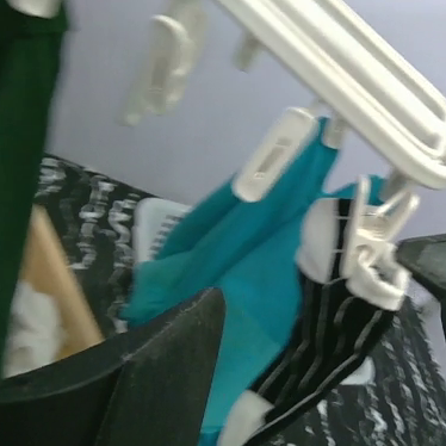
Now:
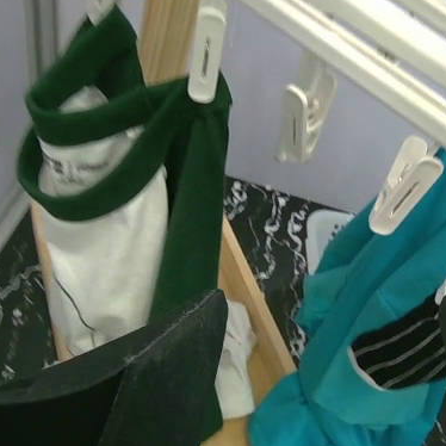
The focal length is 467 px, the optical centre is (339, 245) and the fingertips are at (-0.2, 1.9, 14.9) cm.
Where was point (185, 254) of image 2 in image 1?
out of view
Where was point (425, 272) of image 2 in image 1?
[277, 256]
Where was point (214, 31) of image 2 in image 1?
out of view
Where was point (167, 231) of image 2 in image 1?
out of view
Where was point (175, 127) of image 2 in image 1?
out of view
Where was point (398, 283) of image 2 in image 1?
[249, 269]
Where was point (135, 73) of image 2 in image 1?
out of view
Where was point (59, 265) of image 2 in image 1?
out of view
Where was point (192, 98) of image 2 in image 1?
[13, 7]
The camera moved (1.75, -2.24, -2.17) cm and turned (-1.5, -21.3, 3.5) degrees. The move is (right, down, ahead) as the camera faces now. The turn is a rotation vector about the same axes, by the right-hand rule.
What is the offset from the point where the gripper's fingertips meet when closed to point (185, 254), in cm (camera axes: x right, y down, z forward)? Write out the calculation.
Match in image 1: out of view, so can't triangulate
Depth ~ 30.8 cm
Right of the camera = (x - centre x) * depth / focal length = (185 - 339) * 30.8 / 467 = -10.2 cm
Down from the camera = (y - centre y) * depth / focal length = (254 - 245) * 30.8 / 467 = 0.6 cm
From the fingertips = (right, down, depth) - fingertips = (-10.2, 0.6, 30.8) - (-0.2, 1.9, 14.9) = (-10.0, -1.3, 15.9) cm
Between the fingers? no
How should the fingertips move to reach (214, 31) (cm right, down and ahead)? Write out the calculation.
Match in image 1: out of view, so can't triangulate
Depth ~ 23.2 cm
Right of the camera = (x - centre x) * depth / focal length = (214 - 339) * 23.2 / 467 = -6.2 cm
Down from the camera = (y - centre y) * depth / focal length = (31 - 245) * 23.2 / 467 = -10.6 cm
From the fingertips = (right, down, depth) - fingertips = (-6.2, -10.6, 23.2) - (-0.2, 1.9, 14.9) = (-6.0, -12.5, 8.3) cm
Between the fingers? no
